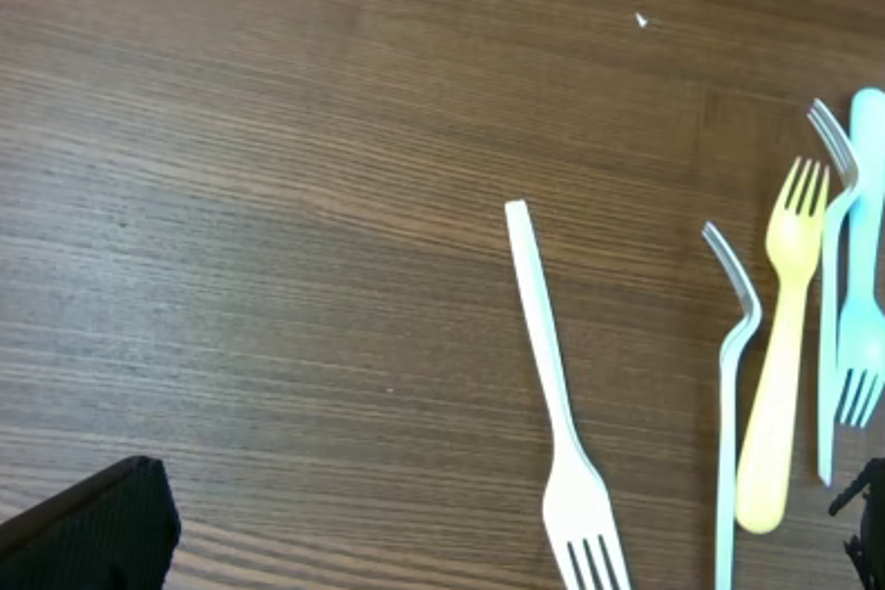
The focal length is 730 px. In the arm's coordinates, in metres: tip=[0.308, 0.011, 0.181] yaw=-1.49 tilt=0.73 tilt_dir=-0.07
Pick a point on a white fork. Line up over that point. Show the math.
White fork: at (577, 515)
Where the gripper would land: (450, 455)
Offset right in the picture: about 0.049 m
Offset up in the picture: about -0.022 m
Picture right, in the arm's axes = (cos(yaw), sin(yaw)) = (cos(-1.49), sin(-1.49)) = (0.081, -0.997)
Picture up, in the arm's axes = (-sin(yaw), cos(yaw)) = (0.997, 0.081)
Move = offset right * picture right + offset up * picture up = 0.049 * (0.081, -0.997) + (-0.022) * (0.997, 0.081) = (-0.018, -0.051) m
Goal = tip + move = (0.308, 0.011) + (-0.018, -0.051) = (0.290, -0.040) m
Distance to move = sqrt((-0.018)^2 + (-0.051)^2) = 0.054 m
Lined up already (within 0.02 m)? 0.054 >= 0.02, so no
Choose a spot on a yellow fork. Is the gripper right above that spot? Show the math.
Yellow fork: at (796, 222)
Where the gripper would land: (450, 455)
Offset right in the picture: about 0.150 m
Offset up in the picture: about 0.100 m
Picture right, in the arm's axes = (cos(yaw), sin(yaw)) = (cos(-1.49), sin(-1.49)) = (0.081, -0.997)
Picture up, in the arm's axes = (-sin(yaw), cos(yaw)) = (0.997, 0.081)
Move = offset right * picture right + offset up * picture up = 0.150 * (0.081, -0.997) + 0.100 * (0.997, 0.081) = (0.112, -0.141) m
Goal = tip + move = (0.308, 0.011) + (0.112, -0.141) = (0.420, -0.130) m
Distance to move = sqrt(0.112^2 + (-0.141)^2) = 0.180 m
Lined up (within 0.02 m)? 0.180 >= 0.02, so no
